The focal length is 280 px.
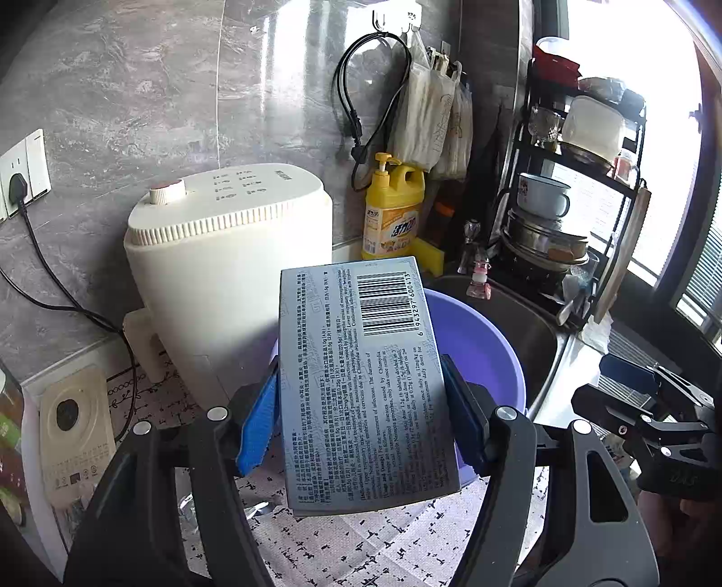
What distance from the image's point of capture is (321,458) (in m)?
0.08

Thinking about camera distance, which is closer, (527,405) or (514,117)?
(527,405)

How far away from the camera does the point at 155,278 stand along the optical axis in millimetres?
166

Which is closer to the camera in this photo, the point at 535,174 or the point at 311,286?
the point at 311,286

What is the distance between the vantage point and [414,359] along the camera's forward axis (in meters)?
0.10

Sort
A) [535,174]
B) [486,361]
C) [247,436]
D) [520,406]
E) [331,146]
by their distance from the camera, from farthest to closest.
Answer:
[535,174], [331,146], [486,361], [520,406], [247,436]

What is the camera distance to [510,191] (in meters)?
0.59

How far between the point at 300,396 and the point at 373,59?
1.823 feet

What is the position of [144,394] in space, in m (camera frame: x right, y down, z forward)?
(-0.315, 0.153, 0.292)

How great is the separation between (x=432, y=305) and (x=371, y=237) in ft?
1.04

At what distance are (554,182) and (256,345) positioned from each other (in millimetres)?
714

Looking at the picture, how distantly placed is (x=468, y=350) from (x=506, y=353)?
0.154 feet

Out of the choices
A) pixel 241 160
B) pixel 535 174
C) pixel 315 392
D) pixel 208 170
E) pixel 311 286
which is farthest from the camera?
pixel 535 174

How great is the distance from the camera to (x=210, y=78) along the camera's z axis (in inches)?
9.80

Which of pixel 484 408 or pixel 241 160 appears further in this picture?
pixel 241 160

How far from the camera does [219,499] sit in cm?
4.2

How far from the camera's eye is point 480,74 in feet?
1.61

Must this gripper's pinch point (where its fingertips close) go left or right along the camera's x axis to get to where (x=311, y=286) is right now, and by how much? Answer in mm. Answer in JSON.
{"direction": "left", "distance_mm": 21}

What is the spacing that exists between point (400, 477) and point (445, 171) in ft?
2.02

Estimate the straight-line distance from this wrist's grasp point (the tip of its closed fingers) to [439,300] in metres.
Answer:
0.15

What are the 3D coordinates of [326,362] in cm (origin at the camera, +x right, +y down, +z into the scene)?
(-1.3, 2.7, 10.1)

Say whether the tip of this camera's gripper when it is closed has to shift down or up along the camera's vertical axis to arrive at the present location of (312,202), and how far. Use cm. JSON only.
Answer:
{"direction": "up", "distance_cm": 10.5}

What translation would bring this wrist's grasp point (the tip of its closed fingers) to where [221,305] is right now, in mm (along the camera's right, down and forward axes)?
(-108, -22, 67)

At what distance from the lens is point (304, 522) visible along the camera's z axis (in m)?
0.21

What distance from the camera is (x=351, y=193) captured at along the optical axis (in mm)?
533

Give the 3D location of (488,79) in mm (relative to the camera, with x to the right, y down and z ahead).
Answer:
(317, -518, 483)
